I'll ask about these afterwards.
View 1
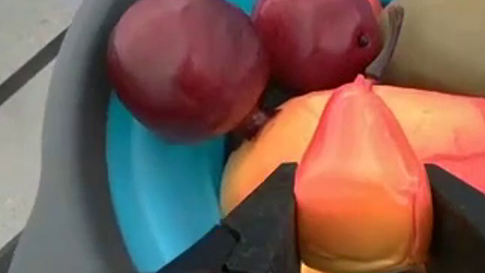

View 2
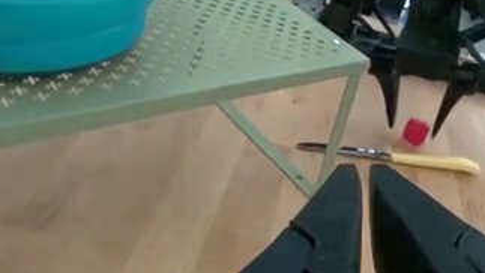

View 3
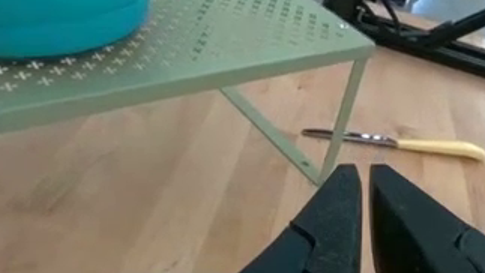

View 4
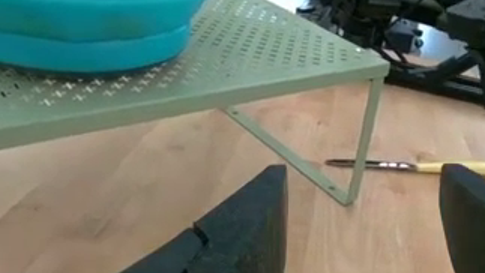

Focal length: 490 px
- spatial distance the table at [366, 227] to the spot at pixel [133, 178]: 21.9 cm
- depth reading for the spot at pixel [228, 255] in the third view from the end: 38.7 cm
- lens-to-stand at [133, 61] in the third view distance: 27.6 cm
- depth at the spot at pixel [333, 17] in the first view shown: 15.3 cm
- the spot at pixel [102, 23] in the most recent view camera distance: 25.2 cm
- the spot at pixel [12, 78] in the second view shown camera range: 25.7 cm
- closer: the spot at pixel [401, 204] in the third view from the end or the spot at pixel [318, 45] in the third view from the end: the spot at pixel [401, 204] in the third view from the end
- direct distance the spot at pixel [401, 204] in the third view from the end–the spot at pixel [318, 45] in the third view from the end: 29.6 cm
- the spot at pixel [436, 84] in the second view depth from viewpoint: 70.2 cm
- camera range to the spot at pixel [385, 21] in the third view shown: 74.1 cm
